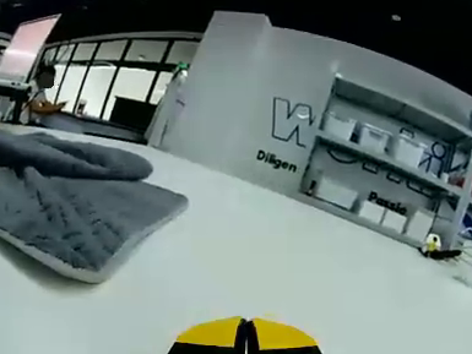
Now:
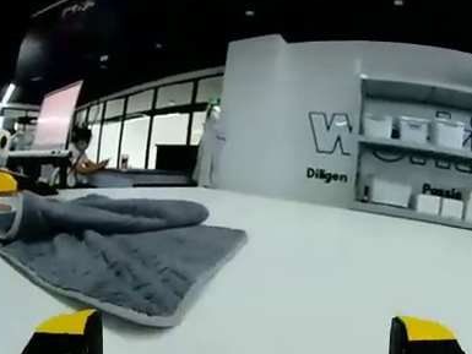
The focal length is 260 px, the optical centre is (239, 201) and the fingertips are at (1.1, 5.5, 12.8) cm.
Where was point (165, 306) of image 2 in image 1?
[92, 260]
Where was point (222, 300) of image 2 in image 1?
[152, 263]
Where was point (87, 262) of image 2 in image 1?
[21, 201]
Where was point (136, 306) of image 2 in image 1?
[62, 255]
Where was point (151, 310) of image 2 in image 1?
[77, 262]
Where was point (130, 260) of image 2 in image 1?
[65, 205]
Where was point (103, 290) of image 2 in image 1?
[30, 233]
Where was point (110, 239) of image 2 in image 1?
[49, 180]
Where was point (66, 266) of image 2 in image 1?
[0, 202]
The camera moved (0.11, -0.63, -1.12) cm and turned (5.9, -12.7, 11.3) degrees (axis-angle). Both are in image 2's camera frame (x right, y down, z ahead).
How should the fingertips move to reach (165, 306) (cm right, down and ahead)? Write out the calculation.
Match in image 1: (92, 260)
Lens distortion: too large to triangulate
Estimated depth: about 16.8 cm
Right of the camera: about -5.2 cm
Down from the camera: about 7.4 cm
From the fingertips = (right, down, depth) - fingertips = (-5.2, 7.4, 16.8) - (1.1, 5.5, 12.8) = (-6.3, 1.9, 4.0) cm
Between the fingers? no
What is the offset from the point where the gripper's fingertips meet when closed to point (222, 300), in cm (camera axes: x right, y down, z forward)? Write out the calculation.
Match in image 1: (152, 263)
Lens distortion: small
With the camera's turn undone = (152, 263) rotated by (-5.9, 12.7, -11.3) degrees = (227, 299)
Shift in x = 227 - 222 = 5 px, too small to triangulate
Estimated depth: about 20.8 cm
Right of the camera: about -1.4 cm
Down from the camera: about 8.3 cm
From the fingertips = (right, down, depth) - fingertips = (-1.4, 8.3, 20.8) - (1.1, 5.5, 12.8) = (-2.5, 2.8, 8.0) cm
Between the fingers? no
